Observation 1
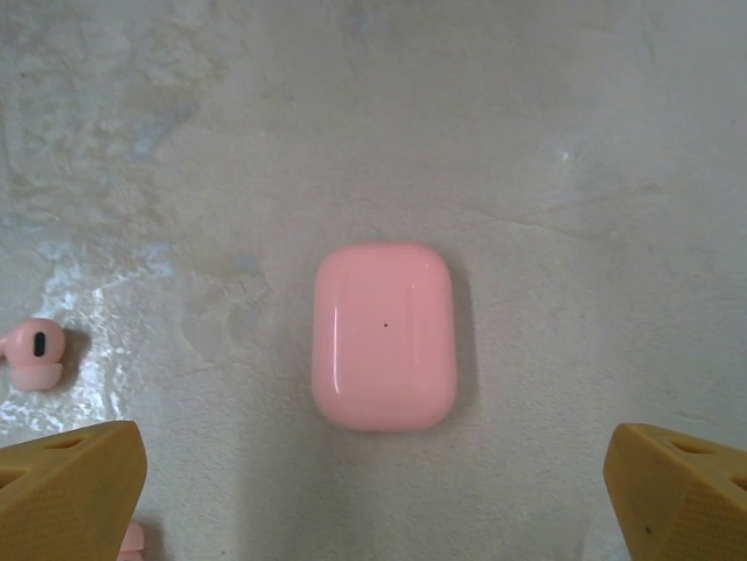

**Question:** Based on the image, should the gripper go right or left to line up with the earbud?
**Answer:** left

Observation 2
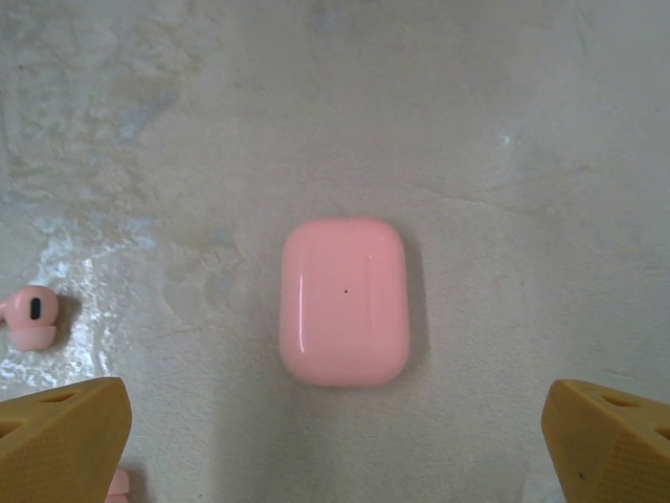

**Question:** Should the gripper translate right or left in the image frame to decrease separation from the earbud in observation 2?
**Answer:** left

